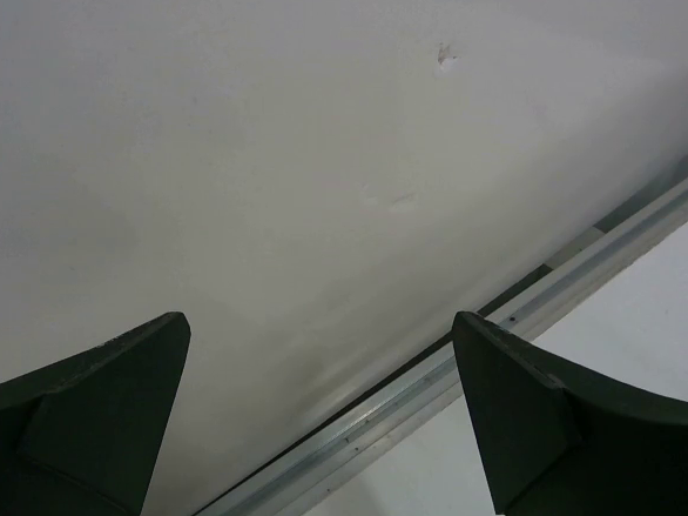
> Which one's further back, the surface at x=521, y=333 or the surface at x=100, y=241?
the surface at x=521, y=333
> between the surface at x=440, y=26 and the surface at x=605, y=289 which is further from camera
the surface at x=605, y=289
> Would you say the metal rail at x=434, y=389 sits under 0.46 metres away from the camera? True or false?
true
